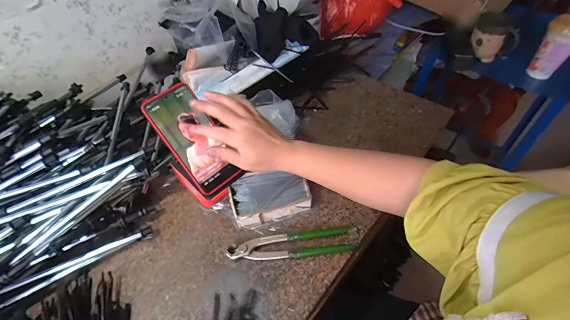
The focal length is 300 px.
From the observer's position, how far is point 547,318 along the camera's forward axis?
0.647ft

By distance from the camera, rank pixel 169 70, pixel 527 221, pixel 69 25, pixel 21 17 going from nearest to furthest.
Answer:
1. pixel 527 221
2. pixel 21 17
3. pixel 69 25
4. pixel 169 70

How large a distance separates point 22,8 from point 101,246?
0.452 meters

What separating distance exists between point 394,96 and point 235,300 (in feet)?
1.721

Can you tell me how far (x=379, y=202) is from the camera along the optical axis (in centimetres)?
39.0

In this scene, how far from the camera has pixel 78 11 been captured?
61.0cm

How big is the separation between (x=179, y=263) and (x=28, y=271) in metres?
0.206

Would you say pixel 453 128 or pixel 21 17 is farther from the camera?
pixel 453 128

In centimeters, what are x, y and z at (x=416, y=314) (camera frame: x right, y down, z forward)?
(22.4, 26.4, 51.6)

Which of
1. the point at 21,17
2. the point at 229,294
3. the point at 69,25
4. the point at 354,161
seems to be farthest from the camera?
the point at 69,25

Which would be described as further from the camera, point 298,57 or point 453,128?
point 453,128

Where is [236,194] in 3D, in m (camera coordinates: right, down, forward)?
(-0.082, 0.057, 0.508)

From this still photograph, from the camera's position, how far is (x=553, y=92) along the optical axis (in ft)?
2.815

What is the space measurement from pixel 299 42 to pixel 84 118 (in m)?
0.507

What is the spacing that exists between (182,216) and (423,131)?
49.2 centimetres

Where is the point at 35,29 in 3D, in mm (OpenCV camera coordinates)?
(-472, -248, 572)

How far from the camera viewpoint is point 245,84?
2.205 feet

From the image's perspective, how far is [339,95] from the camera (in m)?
0.690

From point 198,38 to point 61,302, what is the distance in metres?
0.551

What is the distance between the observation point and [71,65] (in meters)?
0.647

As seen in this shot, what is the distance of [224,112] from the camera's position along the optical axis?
40.2 centimetres

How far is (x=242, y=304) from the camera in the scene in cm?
42.4

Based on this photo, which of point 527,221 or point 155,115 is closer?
point 527,221
